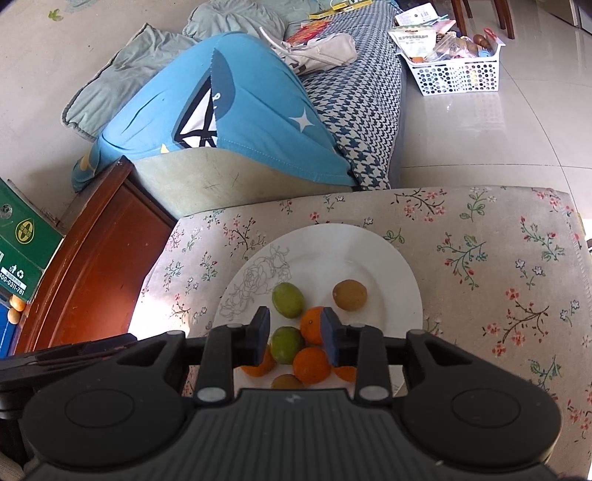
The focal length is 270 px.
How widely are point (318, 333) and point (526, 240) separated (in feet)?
0.658

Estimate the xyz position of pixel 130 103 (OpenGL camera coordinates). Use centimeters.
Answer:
(-22.1, 19.8, -29.1)

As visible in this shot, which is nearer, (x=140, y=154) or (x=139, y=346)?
(x=139, y=346)

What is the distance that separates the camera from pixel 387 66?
63.9 centimetres

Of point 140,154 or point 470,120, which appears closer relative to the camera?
point 140,154

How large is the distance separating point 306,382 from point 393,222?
0.549 feet

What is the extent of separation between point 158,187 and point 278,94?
10.92 inches

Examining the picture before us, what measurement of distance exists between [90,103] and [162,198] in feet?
1.207

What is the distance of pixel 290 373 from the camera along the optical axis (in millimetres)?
222

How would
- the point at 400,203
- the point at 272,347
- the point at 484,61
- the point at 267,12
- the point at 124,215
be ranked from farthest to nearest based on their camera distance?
the point at 267,12
the point at 484,61
the point at 124,215
the point at 400,203
the point at 272,347

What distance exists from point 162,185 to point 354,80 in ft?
1.345

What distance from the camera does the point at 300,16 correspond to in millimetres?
1076

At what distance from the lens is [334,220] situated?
292mm

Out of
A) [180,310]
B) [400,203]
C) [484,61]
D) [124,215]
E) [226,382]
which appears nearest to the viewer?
[226,382]

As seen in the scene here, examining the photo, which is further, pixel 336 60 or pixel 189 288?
pixel 336 60

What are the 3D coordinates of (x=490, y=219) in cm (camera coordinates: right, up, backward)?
(18.2, 2.7, -20.5)

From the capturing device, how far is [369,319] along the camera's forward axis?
21.5 cm

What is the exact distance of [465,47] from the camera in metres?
0.652

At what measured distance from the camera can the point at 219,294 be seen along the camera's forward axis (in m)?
0.321

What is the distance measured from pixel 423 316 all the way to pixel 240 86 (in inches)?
10.28

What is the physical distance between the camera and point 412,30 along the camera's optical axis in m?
0.666

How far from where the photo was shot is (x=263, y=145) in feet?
0.917

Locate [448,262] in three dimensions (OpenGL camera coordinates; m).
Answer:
(0.135, -0.011, -0.211)
